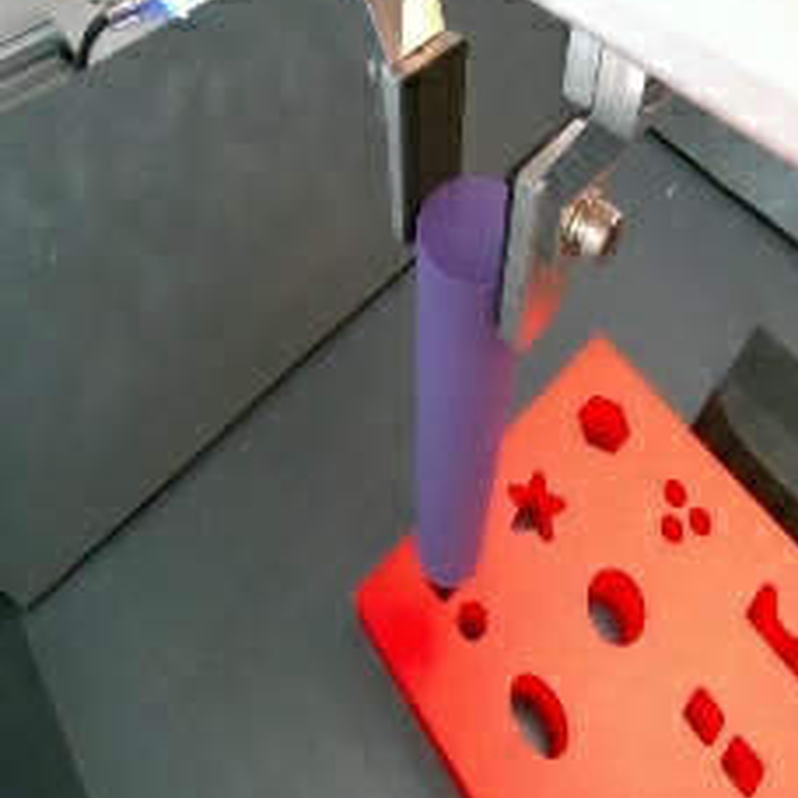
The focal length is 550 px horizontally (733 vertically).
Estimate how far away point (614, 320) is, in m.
0.479
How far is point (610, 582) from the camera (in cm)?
35.0
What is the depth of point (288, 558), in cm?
38.8
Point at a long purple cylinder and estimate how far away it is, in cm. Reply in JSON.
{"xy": [449, 393], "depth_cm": 17.9}
